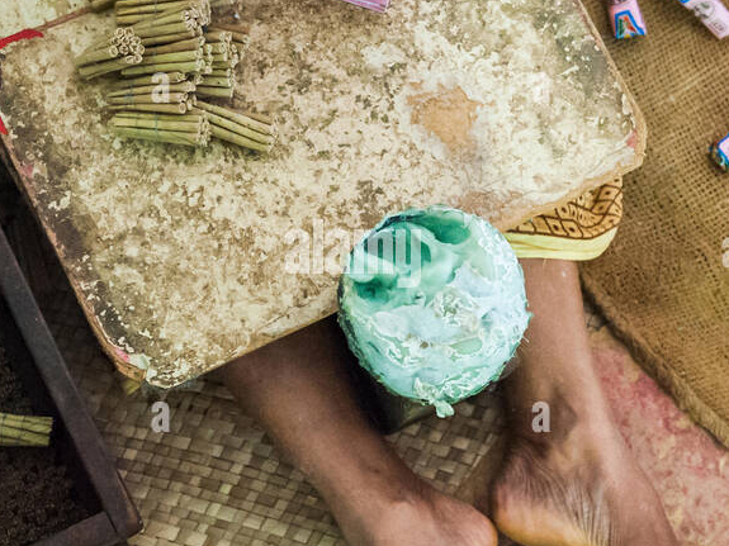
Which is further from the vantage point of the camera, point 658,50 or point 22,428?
point 658,50

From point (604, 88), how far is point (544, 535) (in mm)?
827

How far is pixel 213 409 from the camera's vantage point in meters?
2.21

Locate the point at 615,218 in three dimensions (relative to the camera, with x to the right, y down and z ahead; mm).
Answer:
(431, -93, 1943)

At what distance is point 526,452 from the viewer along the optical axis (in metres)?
2.09

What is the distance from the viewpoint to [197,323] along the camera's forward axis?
1.71 metres

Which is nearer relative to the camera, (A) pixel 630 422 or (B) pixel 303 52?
(B) pixel 303 52

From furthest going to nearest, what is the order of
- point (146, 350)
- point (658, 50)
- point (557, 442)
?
point (658, 50) → point (557, 442) → point (146, 350)

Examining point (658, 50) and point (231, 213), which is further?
point (658, 50)

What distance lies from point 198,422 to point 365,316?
73 centimetres

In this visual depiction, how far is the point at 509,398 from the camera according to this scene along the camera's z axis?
7.04 ft

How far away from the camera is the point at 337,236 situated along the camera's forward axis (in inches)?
68.7

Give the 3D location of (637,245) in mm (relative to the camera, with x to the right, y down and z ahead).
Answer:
(563, -57, 2334)

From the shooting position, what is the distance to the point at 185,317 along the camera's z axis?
1713 mm

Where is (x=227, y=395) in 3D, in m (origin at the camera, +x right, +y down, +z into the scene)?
(-0.27, 0.24, 2.21)

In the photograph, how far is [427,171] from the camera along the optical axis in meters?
1.76

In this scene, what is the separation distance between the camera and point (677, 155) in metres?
2.38

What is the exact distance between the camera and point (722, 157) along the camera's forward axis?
2336 mm

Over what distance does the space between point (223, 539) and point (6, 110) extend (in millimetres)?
903

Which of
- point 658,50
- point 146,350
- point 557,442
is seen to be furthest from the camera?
point 658,50

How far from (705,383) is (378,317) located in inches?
38.9

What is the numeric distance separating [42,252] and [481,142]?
0.95m

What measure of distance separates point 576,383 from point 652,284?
0.37 metres
